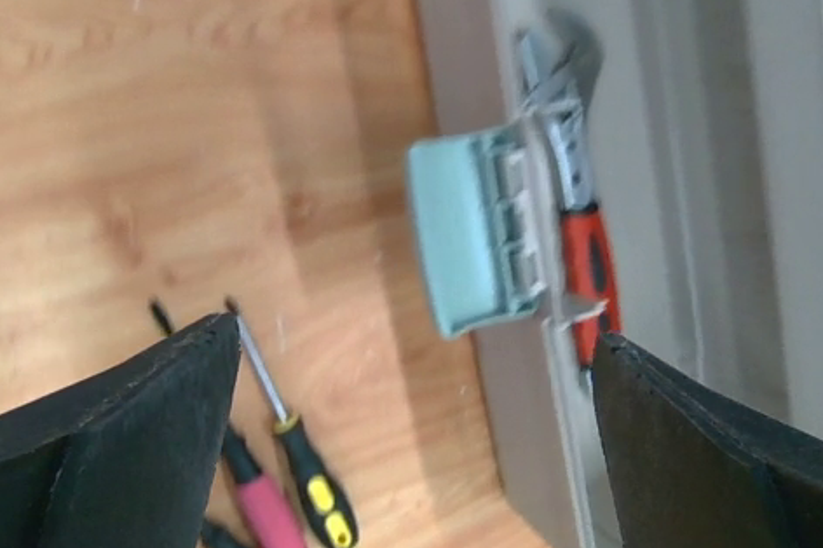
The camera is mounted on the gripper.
Input: The black-and-yellow screwdriver seen at column 325, row 503 right of the gripper? True or false?
Output: False
Input: With 2 cm more along my pointing direction, would I still be short of the black-and-yellow screwdriver seen at column 325, row 503? True or false?
Output: True
Input: What lateral correction lines the TCP up with the pink-handled screwdriver seen at column 271, row 517 (cm)? Roughly is fine.
Output: Left 8 cm
Input: Ignoring left-right and up-down, how far ahead of the fingers along the approach axis is the pink-handled screwdriver seen at column 271, row 517 (cm)? Roughly is fine.
Output: 4 cm
